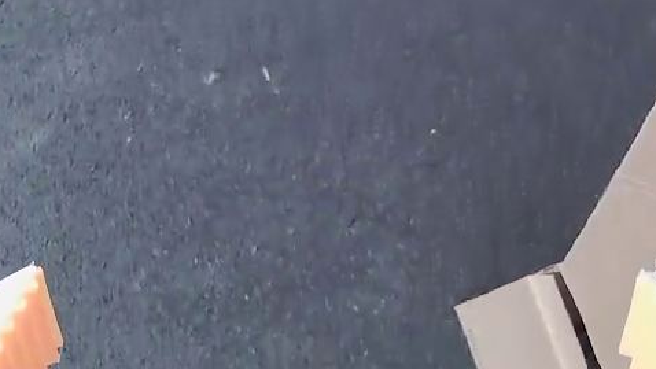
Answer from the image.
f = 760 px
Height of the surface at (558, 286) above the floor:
8.7 cm
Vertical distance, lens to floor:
24.7 cm
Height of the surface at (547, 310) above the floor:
8.4 cm
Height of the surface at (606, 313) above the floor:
9.6 cm
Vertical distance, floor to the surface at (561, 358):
8.4 cm
